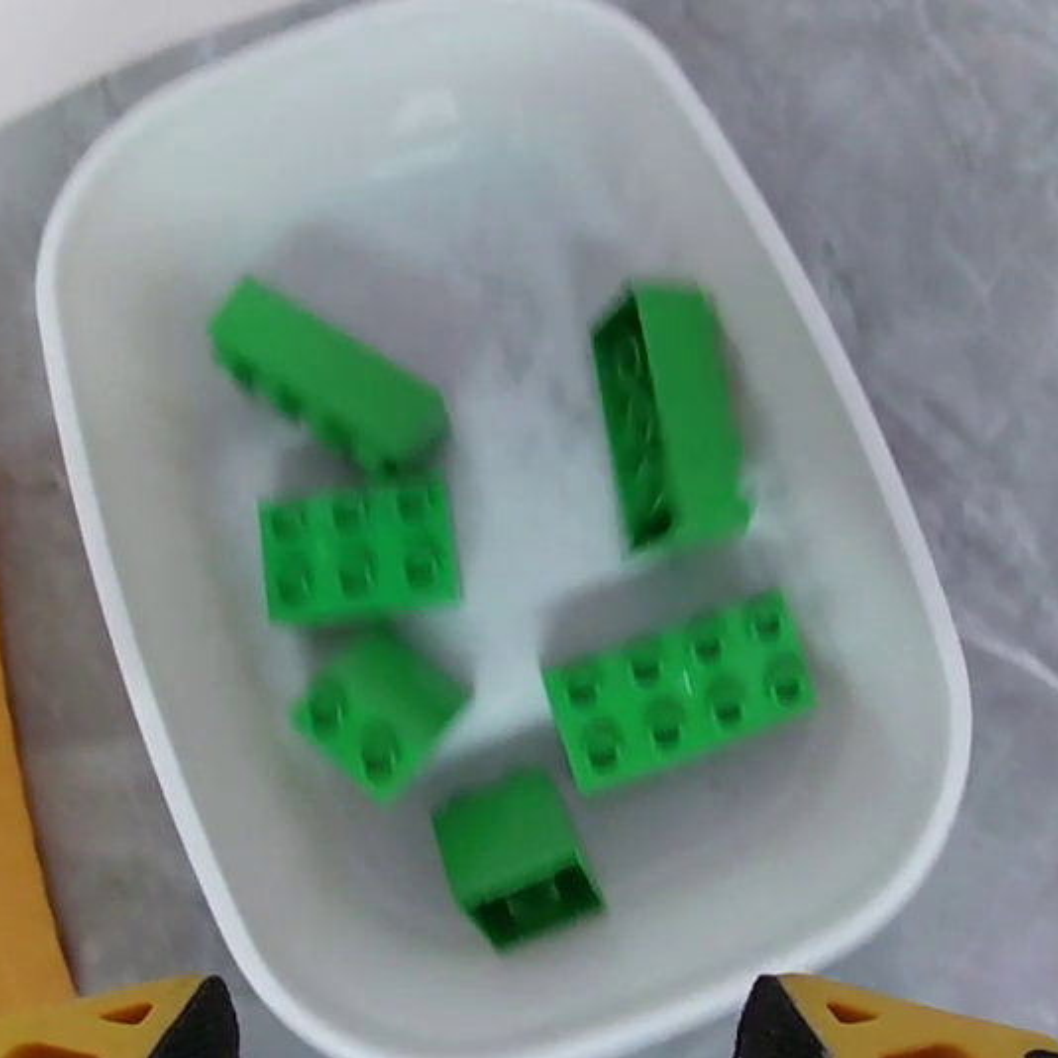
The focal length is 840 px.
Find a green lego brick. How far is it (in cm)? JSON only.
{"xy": [648, 704], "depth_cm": 19.8}
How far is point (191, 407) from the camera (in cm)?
22.2
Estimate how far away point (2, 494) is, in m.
0.234
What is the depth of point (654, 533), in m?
0.204
